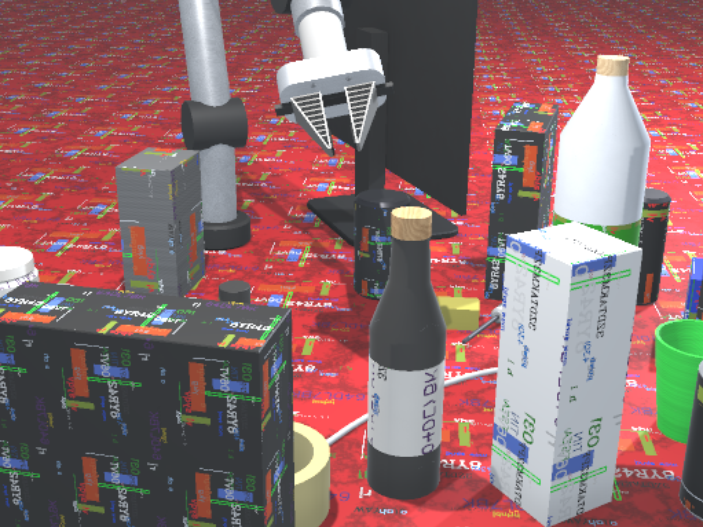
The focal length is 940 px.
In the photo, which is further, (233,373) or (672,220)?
(672,220)

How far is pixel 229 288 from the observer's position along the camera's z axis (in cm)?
100.8

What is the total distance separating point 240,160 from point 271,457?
1.182 meters

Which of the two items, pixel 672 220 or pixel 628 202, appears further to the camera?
pixel 672 220

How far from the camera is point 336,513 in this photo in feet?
2.406

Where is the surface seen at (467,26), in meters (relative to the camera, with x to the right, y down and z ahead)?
(0.133, -0.273, 1.080)

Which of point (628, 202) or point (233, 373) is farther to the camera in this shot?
point (628, 202)

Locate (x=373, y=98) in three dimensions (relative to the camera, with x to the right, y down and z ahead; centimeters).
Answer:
(2.1, -15.6, 88.4)

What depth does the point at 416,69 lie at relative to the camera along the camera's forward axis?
122.0cm

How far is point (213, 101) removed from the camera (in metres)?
1.231

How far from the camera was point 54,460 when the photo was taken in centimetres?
61.4

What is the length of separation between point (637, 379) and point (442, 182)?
0.373 meters

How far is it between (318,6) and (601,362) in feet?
1.516

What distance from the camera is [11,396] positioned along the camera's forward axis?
0.604 metres

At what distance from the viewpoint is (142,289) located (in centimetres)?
111.7

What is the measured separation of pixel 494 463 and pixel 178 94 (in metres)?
1.730

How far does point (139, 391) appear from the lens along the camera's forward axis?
22.81 inches
